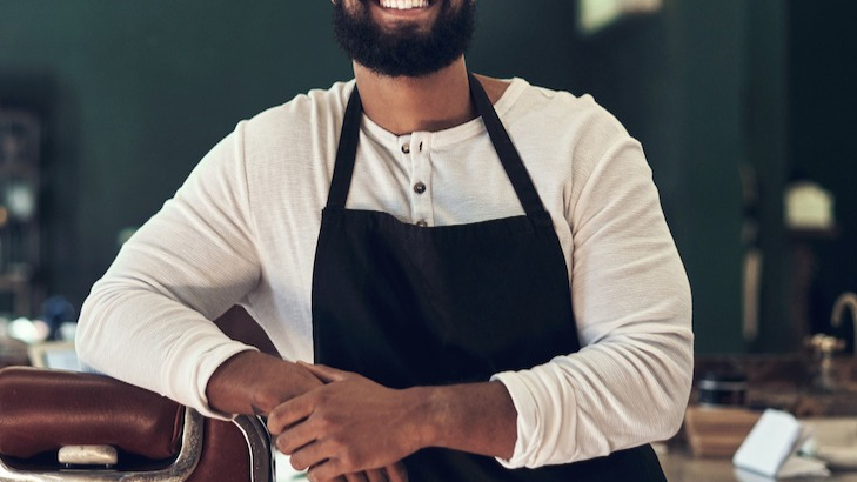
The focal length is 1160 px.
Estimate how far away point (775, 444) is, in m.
2.322
